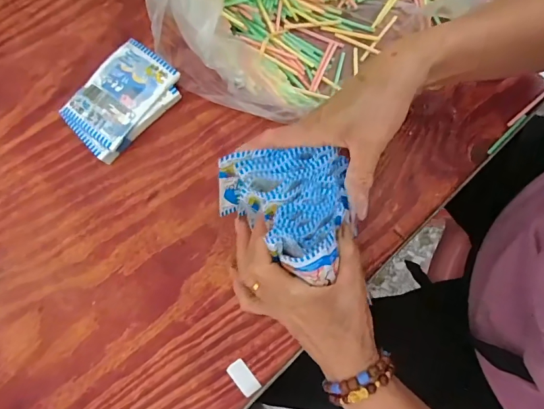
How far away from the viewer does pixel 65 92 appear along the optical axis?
0.42 m

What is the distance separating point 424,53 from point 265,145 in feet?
0.46

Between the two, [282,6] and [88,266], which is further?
[282,6]

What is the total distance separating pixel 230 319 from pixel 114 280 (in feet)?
0.39

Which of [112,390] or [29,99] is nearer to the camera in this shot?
[112,390]

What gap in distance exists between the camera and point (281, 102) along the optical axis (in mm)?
397

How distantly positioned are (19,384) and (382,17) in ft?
1.69

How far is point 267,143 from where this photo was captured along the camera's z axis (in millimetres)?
310

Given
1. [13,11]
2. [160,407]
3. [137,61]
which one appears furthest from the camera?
[13,11]

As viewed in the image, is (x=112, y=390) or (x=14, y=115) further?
(x=14, y=115)

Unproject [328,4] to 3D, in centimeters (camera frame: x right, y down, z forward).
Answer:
(6.2, -21.7, 43.1)

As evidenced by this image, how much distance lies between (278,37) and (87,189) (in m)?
0.25

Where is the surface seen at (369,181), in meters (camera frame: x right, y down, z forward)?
(0.076, -0.018, 0.307)

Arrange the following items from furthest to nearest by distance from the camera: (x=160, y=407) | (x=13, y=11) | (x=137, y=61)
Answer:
(x=13, y=11) → (x=137, y=61) → (x=160, y=407)

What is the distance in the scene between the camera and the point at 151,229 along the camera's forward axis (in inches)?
15.45

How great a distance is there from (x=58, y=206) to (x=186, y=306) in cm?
16.7

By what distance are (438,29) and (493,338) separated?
0.945 feet

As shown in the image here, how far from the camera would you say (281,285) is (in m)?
0.30

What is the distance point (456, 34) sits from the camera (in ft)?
0.99

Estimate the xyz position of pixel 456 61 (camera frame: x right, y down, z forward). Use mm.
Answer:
(144, -112, 309)

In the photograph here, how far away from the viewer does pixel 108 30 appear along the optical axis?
0.44 m

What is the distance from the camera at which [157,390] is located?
362mm

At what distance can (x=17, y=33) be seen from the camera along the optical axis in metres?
0.43
